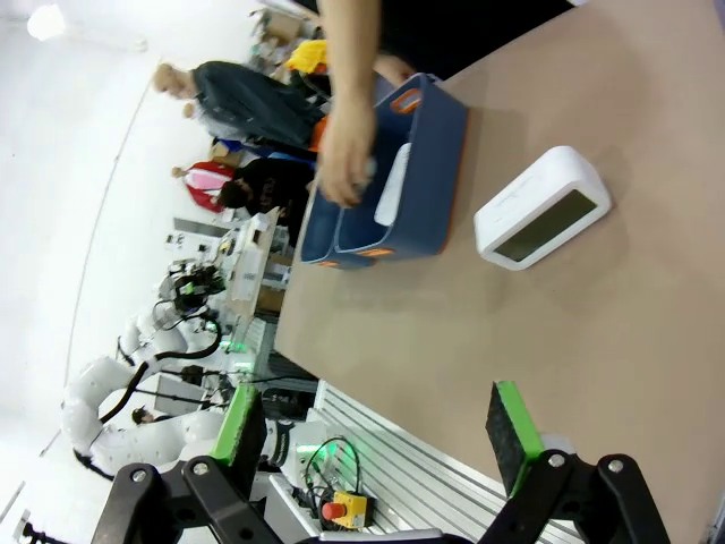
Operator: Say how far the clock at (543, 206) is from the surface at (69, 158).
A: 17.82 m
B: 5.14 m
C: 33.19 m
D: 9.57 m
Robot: B: 5.14 m
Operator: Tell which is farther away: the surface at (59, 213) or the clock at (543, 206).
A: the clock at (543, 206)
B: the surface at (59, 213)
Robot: B: the surface at (59, 213)
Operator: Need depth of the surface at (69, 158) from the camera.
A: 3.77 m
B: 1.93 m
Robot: A: 3.77 m
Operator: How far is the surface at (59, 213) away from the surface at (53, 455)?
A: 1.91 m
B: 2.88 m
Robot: B: 2.88 m
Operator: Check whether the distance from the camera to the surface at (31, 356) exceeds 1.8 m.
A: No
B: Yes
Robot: B: Yes
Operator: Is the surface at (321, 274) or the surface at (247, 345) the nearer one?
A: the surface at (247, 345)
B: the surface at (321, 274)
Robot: B: the surface at (321, 274)
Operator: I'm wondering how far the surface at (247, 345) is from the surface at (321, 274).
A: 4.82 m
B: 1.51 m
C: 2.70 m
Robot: B: 1.51 m
